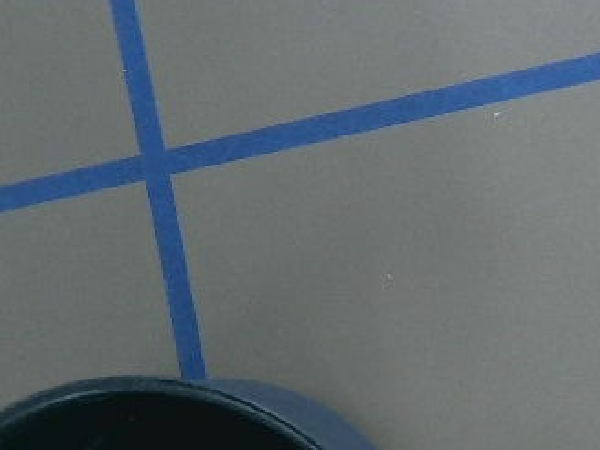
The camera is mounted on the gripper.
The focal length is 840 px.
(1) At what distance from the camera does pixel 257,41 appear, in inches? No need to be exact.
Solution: Looks like 13 in.
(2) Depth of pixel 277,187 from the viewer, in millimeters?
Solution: The depth is 332 mm.
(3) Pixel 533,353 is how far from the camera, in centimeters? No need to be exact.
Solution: 30 cm from the camera.
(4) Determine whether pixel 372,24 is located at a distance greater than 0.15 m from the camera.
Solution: yep
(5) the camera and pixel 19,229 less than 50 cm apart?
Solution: yep
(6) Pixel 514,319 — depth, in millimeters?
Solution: Looks like 308 mm.
